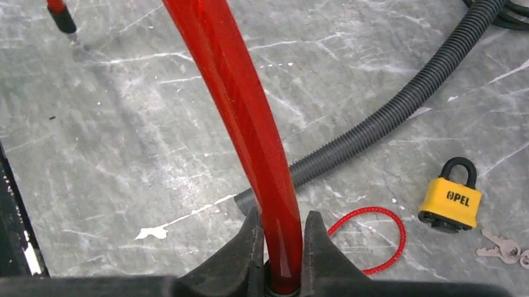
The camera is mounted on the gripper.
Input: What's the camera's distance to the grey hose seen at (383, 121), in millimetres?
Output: 319 millimetres
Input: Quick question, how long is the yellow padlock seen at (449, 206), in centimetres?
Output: 7.2 centimetres
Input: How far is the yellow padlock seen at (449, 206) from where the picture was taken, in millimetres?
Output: 304 millimetres
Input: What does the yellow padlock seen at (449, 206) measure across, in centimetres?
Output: 4.7 centimetres
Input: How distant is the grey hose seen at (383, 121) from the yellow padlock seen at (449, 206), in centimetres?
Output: 9.7 centimetres
